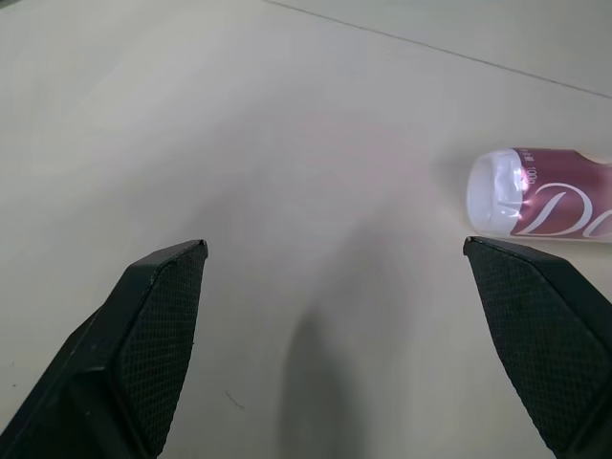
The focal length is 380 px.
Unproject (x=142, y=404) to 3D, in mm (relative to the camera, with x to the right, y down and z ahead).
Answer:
(-26, 29, 62)

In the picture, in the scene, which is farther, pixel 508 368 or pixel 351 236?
pixel 351 236

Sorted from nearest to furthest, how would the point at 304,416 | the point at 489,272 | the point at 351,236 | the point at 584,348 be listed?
the point at 584,348
the point at 489,272
the point at 304,416
the point at 351,236

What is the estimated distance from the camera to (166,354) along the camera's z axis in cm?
7.1

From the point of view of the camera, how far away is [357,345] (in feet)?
0.446

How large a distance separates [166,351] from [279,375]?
0.065 meters

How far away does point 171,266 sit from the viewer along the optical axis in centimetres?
7.6

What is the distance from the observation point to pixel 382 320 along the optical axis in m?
0.142

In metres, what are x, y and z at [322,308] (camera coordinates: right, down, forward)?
(0.008, 0.030, 0.146)

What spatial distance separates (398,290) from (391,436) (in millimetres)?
55

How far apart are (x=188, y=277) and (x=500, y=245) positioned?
0.073m

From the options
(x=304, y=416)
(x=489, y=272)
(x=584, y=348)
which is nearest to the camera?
(x=584, y=348)

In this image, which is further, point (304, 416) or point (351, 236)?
point (351, 236)

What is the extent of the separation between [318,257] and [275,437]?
0.071 meters

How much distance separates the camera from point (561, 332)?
0.213 feet

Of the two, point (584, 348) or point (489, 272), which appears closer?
point (584, 348)

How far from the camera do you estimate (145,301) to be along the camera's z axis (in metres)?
0.065

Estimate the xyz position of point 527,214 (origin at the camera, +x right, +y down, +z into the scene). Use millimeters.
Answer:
(97, -6, 161)

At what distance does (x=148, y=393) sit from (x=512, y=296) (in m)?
0.074

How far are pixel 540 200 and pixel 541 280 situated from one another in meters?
0.107

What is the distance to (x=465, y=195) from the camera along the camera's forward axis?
7.75 inches

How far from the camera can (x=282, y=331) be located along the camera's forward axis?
13.9 centimetres

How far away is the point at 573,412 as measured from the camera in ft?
0.203
